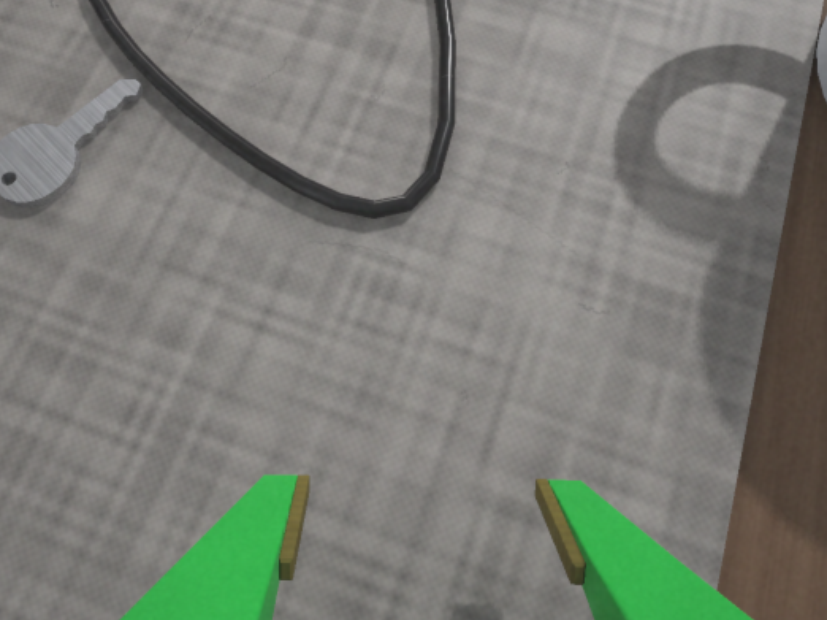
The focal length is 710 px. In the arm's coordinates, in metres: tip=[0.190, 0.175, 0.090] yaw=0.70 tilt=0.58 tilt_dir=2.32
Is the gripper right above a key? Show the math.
Key: pixel (51, 149)
Where the gripper would land: (419, 492)
Error right in the image ≈ -0.099 m
Error up in the image ≈ 0.086 m
Image right, in the arm's axes = (cos(yaw), sin(yaw)) = (cos(0.70), sin(0.70)) = (0.765, 0.644)
Image up, in the arm's axes = (-sin(yaw), cos(yaw)) = (-0.644, 0.765)
Move = error right × image right + error up × image up = -0.099 × (0.765, 0.644) + 0.086 × (-0.644, 0.765) = (-0.131, 0.002) m
Goal = tip + move = (0.190, 0.175) + (-0.131, 0.002) = (0.059, 0.177) m
Distance to move = √((-0.131)² + 0.002²) = 0.131 m
Lined up (within 0.02 m)? 0.131 ≥ 0.02, so no
